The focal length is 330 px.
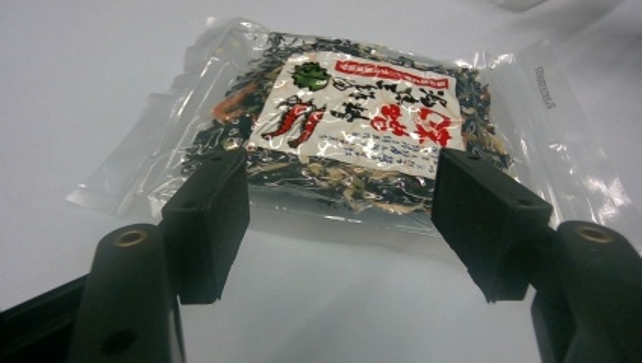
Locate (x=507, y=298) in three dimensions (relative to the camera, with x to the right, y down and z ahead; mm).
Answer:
(47, 30, 82)

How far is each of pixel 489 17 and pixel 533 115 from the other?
161mm

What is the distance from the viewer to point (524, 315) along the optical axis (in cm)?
14.8

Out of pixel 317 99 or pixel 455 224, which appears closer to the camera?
pixel 455 224

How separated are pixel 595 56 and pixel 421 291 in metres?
0.307

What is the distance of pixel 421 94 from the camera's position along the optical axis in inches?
8.40

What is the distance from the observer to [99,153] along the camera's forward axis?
191mm

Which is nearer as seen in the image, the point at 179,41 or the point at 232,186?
the point at 232,186

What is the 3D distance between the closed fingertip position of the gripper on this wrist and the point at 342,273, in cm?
6.8

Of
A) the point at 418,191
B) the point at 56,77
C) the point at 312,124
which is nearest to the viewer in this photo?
the point at 418,191

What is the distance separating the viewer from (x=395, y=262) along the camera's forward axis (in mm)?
161

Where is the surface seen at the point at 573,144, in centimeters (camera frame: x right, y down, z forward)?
(17.4, -2.6, 22.5)

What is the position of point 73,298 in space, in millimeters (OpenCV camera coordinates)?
(-49, 23, 65)

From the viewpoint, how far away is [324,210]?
0.176 m

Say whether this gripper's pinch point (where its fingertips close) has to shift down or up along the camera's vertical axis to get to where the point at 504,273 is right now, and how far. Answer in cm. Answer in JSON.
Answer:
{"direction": "down", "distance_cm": 2.7}

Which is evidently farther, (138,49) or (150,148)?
(138,49)

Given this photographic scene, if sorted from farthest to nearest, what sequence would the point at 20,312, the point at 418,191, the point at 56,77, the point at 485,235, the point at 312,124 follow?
the point at 56,77, the point at 312,124, the point at 418,191, the point at 485,235, the point at 20,312

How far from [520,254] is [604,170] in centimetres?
19.3

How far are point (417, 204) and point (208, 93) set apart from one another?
0.536 ft

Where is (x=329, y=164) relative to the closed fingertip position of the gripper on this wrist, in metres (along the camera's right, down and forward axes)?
(0.000, -0.005, 0.067)

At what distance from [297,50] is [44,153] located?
0.172 metres

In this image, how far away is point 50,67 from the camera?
0.240 m

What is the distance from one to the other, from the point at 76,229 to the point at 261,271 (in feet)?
0.310

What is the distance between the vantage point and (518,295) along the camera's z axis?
0.267 ft

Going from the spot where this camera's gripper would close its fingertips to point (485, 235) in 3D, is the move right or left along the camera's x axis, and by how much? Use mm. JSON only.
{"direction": "right", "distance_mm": 38}

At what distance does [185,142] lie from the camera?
200mm

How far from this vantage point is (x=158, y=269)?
0.207 ft
